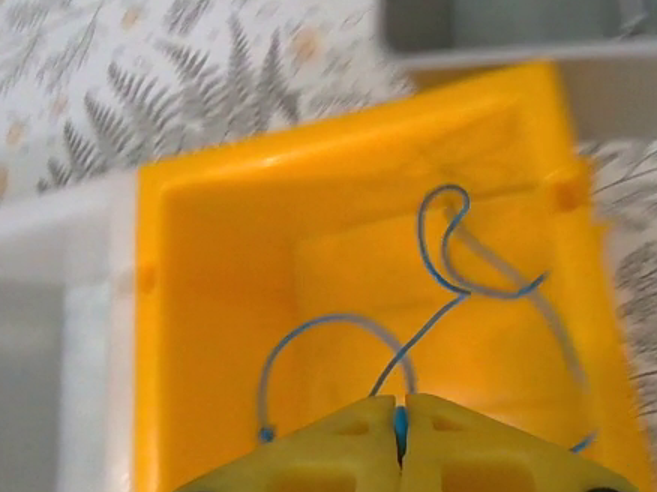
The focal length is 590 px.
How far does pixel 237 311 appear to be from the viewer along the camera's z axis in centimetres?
19.3

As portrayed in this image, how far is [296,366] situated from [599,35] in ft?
0.539

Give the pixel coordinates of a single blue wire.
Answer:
[341,320]

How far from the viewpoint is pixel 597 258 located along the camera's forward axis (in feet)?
0.396

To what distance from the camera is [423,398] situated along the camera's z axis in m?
0.089

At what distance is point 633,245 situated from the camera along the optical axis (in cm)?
18.6

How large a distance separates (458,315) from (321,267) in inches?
2.21

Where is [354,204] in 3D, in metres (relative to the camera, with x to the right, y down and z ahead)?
(0.009, -0.014, 0.197)

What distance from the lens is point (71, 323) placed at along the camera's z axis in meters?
0.282

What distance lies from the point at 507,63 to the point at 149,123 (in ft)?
0.652

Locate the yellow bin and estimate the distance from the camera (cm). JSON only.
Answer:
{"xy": [206, 339], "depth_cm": 17.6}

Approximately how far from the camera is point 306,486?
76 millimetres

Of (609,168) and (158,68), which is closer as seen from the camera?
(609,168)

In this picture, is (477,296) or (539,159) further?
(477,296)

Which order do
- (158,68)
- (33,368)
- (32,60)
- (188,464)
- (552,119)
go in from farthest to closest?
(32,60), (158,68), (33,368), (188,464), (552,119)

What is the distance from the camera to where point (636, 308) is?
183 millimetres

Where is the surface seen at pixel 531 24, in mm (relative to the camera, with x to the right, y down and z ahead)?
(77, -84, 211)

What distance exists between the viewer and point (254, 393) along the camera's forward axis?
193mm

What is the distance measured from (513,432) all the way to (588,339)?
52 mm
